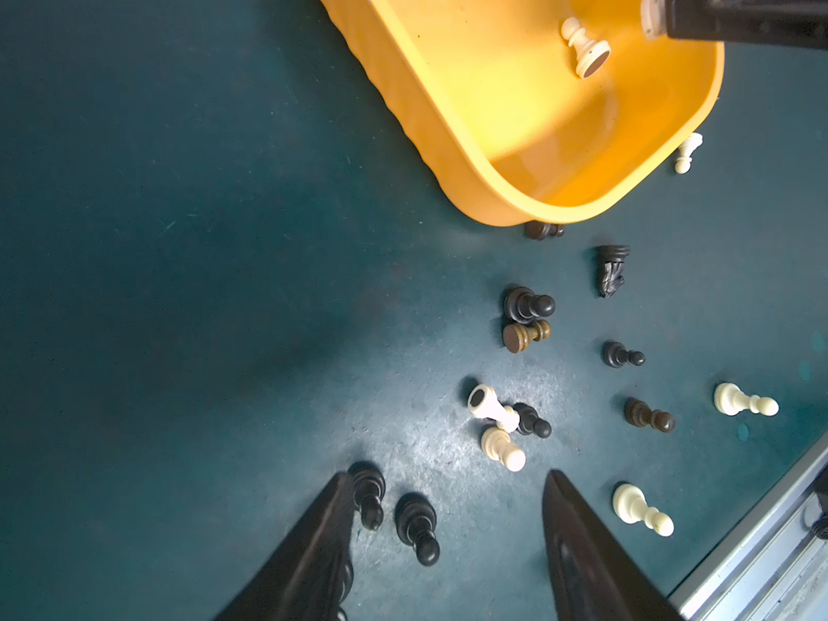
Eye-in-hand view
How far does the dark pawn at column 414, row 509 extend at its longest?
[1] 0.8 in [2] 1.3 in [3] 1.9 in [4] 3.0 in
2
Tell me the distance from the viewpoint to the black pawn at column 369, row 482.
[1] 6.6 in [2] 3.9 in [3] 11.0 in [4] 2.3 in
1
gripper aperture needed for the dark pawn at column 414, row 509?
0.7 in.
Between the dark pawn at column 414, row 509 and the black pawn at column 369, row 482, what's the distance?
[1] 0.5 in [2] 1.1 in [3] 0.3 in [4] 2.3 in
2
